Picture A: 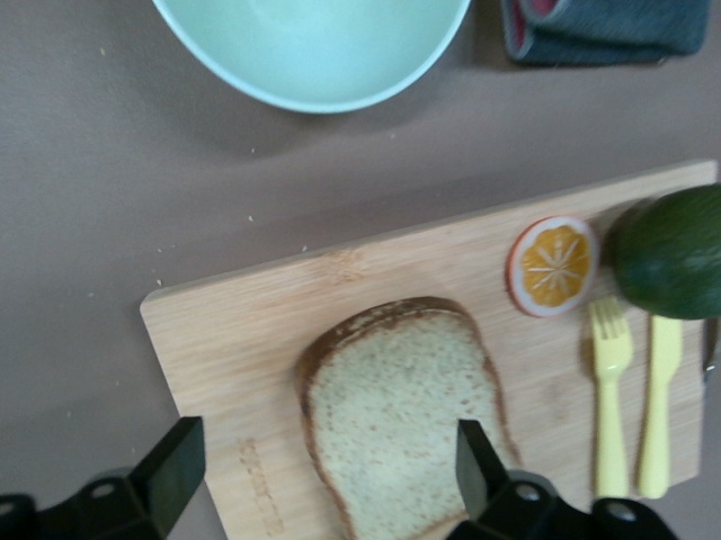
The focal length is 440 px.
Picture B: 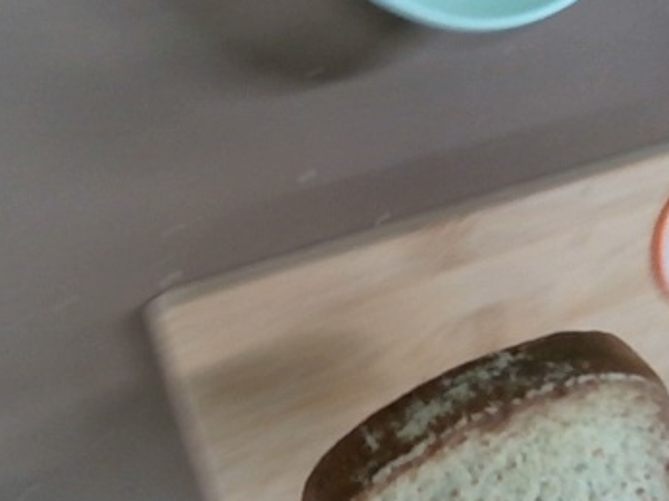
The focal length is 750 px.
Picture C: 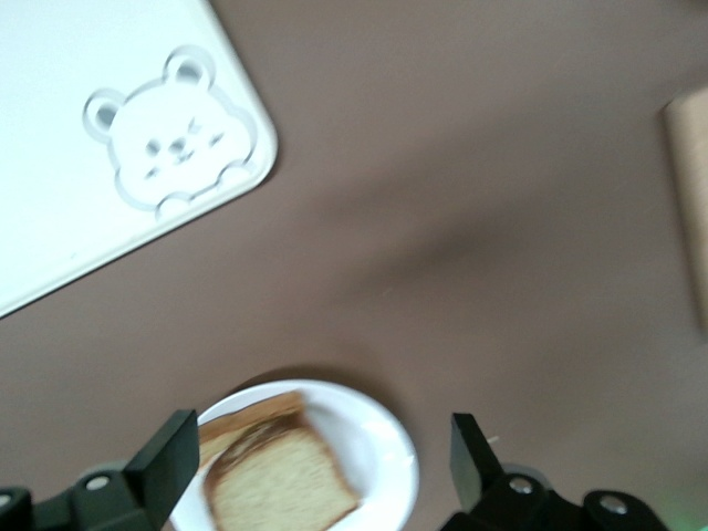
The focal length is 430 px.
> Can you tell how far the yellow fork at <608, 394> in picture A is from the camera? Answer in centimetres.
27.7 centimeters.
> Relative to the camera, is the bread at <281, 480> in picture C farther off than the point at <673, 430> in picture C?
No.
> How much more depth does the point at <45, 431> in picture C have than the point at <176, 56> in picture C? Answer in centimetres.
7.1 centimeters.
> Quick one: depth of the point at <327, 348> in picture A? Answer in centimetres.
21.7 centimeters.
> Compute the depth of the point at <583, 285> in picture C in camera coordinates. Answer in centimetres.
39.7 centimeters.
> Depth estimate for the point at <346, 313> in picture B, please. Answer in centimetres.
25.0 centimeters.
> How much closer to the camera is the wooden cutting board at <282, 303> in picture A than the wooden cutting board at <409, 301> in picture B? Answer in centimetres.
3.8 centimeters.
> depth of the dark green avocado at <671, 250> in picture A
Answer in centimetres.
20.8 centimeters.
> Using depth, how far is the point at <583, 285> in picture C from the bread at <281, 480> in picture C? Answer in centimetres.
31.9 centimeters.
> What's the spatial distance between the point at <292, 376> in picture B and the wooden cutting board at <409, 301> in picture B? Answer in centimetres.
4.8 centimeters.
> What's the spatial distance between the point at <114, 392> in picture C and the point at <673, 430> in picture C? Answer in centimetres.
56.1 centimeters.
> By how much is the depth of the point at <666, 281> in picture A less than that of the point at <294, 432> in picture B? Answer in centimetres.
4.3 centimeters.
